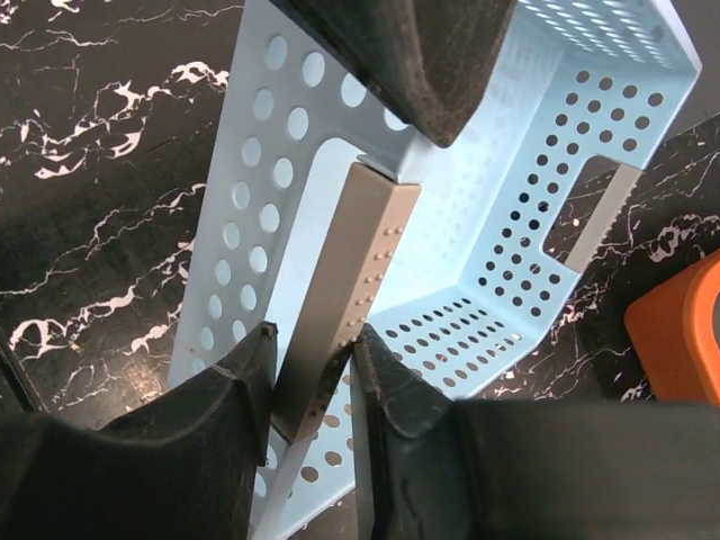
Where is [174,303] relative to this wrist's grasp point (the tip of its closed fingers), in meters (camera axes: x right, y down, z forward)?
(-0.122, 0.005, 0.205)

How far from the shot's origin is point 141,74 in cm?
36.0

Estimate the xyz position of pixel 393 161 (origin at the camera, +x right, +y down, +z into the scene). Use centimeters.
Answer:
(0.7, -2.4, 10.8)

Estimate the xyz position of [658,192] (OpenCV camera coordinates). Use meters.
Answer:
(0.282, -0.073, 0.472)

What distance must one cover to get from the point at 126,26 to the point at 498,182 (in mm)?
302

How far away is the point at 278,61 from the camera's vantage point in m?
0.134

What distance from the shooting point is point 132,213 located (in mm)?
351

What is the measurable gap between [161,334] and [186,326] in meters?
0.171

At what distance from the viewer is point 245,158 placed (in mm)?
149

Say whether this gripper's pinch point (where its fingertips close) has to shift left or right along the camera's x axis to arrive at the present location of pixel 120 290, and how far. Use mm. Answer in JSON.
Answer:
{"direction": "left", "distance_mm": 159}

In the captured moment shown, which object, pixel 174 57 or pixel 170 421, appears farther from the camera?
pixel 174 57

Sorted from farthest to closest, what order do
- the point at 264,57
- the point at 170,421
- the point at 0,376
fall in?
the point at 0,376
the point at 264,57
the point at 170,421

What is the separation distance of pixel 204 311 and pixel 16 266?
0.762 ft

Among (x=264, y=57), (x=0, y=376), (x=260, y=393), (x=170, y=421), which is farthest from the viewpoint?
(x=0, y=376)

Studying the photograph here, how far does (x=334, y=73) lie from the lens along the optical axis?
4.82 inches

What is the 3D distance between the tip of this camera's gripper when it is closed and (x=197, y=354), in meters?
0.073

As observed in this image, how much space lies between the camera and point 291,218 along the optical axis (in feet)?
0.468

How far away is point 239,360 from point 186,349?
0.352 ft

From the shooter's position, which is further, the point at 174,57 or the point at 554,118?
the point at 174,57

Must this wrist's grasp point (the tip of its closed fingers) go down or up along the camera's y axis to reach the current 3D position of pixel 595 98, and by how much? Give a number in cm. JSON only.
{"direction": "up", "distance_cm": 12.7}

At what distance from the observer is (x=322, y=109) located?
126 mm

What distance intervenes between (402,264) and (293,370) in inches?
7.95

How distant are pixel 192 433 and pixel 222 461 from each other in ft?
0.045

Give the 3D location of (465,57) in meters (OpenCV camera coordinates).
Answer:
(0.017, -0.034, 0.080)

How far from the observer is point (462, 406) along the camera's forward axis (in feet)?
0.114

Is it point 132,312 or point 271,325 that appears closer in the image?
point 271,325

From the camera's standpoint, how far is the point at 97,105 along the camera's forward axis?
1.150 ft
